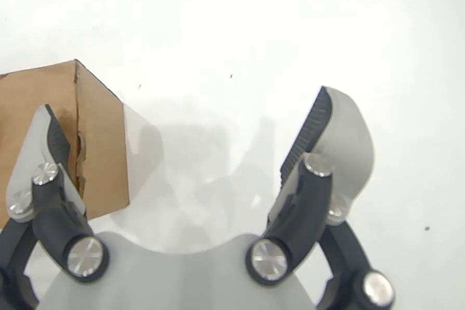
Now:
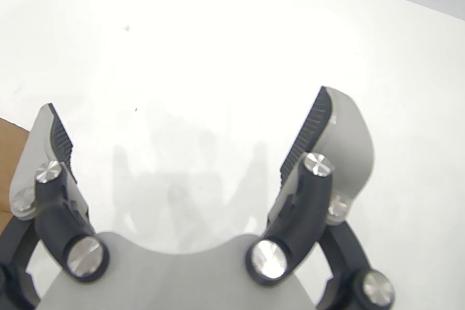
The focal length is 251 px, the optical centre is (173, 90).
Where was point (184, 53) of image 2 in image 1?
[294, 20]
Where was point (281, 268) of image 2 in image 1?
on the gripper
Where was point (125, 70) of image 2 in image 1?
[222, 27]
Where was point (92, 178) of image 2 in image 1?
[175, 141]
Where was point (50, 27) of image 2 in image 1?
out of view
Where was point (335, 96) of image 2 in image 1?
on the gripper
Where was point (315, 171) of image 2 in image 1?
on the gripper
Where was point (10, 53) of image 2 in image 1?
out of view
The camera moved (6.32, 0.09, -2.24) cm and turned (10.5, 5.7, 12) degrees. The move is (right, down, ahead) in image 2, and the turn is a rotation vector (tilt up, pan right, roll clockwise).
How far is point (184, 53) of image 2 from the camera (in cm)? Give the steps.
Same point in image 1: (294, 20)
Lens distortion: small
Corrected for the turn = (294, 20) rotated by (-10.5, -5.7, -12) degrees = (250, 50)
Shift in x = 250 - 184 = 66 px
Pixels from centre = 250 - 173 = 77 px
Depth = (focal length * move right - pixels from centre * move ahead) / shift = (251 * 6.32 - 77 * (-2.24)) / 66 = (1586.32 - (-172.48)) / 66 = 1758.8 / 66 = 26.6 cm
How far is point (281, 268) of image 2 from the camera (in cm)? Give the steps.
Same point in image 1: it moves with the camera, so can't triangulate
Depth ~ 5.5 cm
